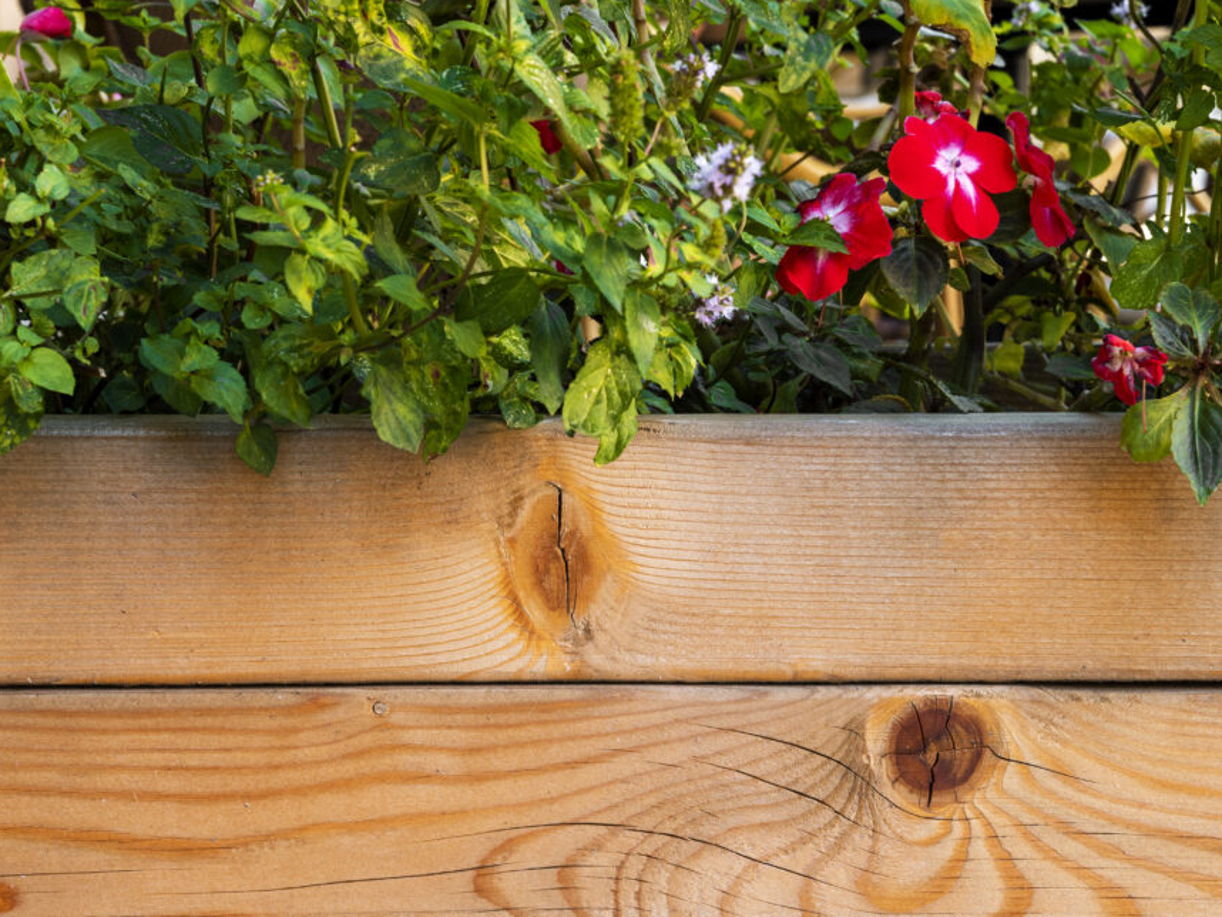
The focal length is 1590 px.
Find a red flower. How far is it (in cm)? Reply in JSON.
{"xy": [1040, 187], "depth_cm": 57.8}
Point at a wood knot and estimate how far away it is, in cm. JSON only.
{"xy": [550, 563], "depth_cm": 52.9}
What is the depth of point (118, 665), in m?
0.527
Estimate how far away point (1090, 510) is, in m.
0.533
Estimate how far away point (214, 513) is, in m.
0.523
